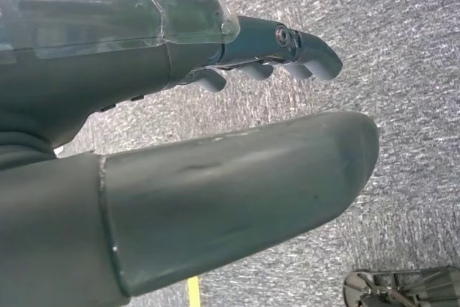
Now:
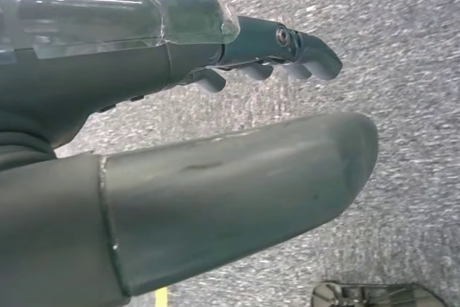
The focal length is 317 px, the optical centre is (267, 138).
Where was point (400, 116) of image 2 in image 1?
[419, 94]
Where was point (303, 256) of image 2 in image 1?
[331, 247]
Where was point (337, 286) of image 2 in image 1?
[368, 274]
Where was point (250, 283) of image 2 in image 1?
[280, 279]
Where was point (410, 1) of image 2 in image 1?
out of view
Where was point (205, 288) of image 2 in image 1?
[236, 286]
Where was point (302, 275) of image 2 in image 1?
[332, 267]
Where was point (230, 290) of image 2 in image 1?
[260, 287]
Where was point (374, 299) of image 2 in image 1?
[409, 285]
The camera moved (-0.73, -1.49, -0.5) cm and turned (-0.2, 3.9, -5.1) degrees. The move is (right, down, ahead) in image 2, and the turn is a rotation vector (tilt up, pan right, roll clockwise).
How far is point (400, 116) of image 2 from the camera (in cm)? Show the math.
Match in image 1: (419, 94)
Lens distortion: small
With the camera's turn undone = (419, 94) rotated by (0.2, -3.9, 5.1) degrees = (397, 107)
Disparity in y = 107 - 116 = -9 px, too small to triangulate
Depth by eye: about 52.6 cm
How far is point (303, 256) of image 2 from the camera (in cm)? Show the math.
Match in image 1: (331, 247)
Lens distortion: small
With the camera's turn undone = (331, 247) rotated by (0.2, -3.9, 5.1) degrees = (299, 249)
Disparity in y = 249 - 256 = -7 px, too small to triangulate
Depth by eye: about 57.6 cm
